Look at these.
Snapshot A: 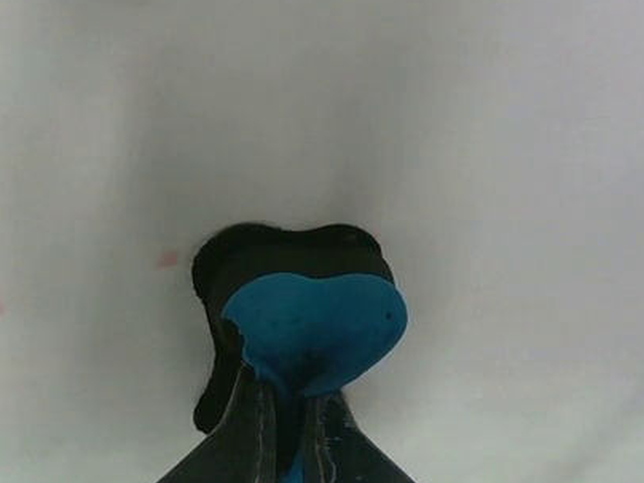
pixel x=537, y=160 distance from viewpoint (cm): 13.5
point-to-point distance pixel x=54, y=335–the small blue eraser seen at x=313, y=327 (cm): 5.9
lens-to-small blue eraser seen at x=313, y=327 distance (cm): 12.1
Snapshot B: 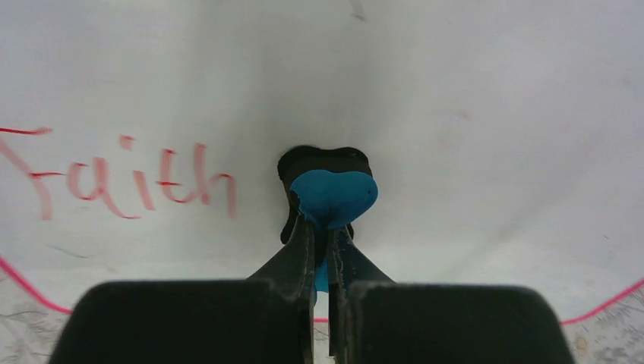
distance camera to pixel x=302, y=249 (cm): 10.3
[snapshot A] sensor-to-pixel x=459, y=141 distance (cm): 13.0
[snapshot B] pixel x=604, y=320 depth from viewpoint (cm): 31.7
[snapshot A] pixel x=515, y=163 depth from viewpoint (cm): 13.5
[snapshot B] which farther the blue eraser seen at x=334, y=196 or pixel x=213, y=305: blue eraser seen at x=334, y=196
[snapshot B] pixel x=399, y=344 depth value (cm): 3.1
